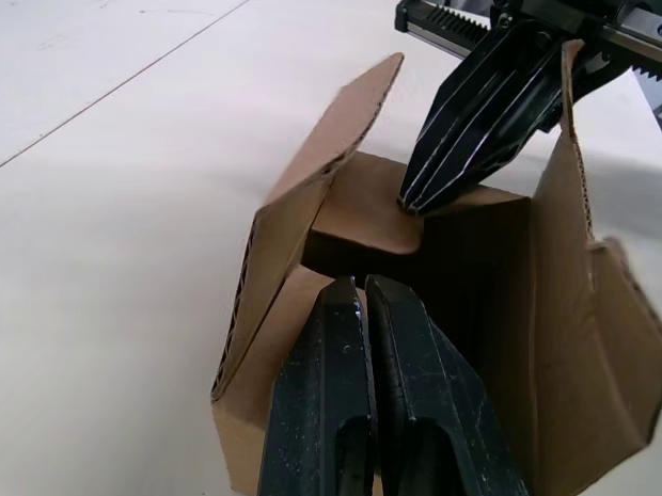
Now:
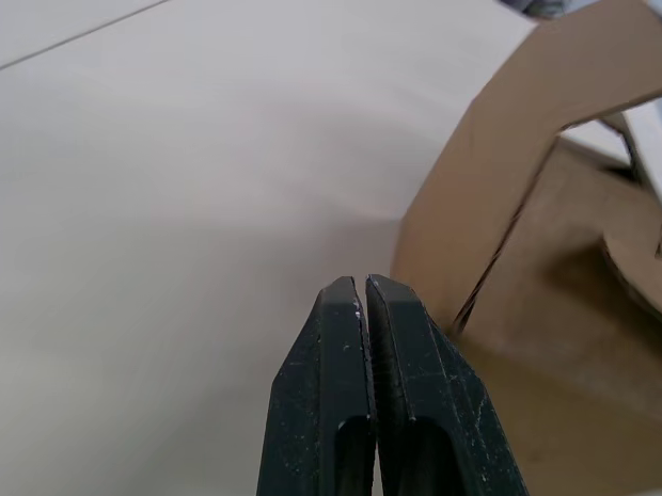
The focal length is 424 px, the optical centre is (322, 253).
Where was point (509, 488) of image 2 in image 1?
on the gripper
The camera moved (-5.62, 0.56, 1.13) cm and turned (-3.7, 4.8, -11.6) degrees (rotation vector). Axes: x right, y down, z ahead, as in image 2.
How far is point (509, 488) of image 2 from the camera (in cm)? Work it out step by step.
Same point in image 1: it moves with the camera, so can't triangulate
Estimated depth ≈ 5.2 cm
